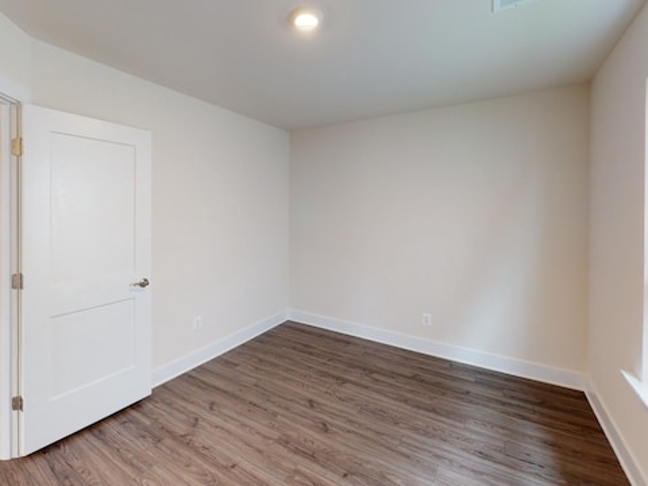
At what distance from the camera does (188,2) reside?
1548 millimetres

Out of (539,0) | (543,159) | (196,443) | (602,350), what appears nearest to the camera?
(539,0)

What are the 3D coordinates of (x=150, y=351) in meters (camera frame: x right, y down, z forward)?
(-1.40, 0.87, 2.43)

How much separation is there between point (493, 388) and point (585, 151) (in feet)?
6.77

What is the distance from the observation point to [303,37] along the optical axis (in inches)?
74.6

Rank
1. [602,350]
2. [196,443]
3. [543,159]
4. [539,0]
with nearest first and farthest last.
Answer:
[539,0], [196,443], [602,350], [543,159]

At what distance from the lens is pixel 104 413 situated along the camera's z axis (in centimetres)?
210

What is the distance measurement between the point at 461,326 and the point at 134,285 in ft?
9.77

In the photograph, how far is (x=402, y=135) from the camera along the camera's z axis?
3.43 metres

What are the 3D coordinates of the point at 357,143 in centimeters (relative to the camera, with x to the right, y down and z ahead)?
(36, -116, 372)

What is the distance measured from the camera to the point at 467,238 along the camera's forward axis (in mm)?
3168

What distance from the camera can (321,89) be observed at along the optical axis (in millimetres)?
2721

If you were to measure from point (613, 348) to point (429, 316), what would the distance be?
4.76 ft

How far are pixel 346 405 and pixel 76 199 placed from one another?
2.40 m

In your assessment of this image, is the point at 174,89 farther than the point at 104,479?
Yes

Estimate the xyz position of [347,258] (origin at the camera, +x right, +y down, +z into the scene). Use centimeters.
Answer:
(26, 19, 387)

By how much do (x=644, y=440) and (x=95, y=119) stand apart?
11.9 ft

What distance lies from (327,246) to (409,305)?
120cm

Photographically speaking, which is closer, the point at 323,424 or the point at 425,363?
the point at 323,424

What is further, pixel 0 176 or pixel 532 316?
pixel 532 316

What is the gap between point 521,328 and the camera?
2980mm

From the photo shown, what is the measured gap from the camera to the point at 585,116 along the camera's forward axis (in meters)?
2.68

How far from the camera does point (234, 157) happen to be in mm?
3375
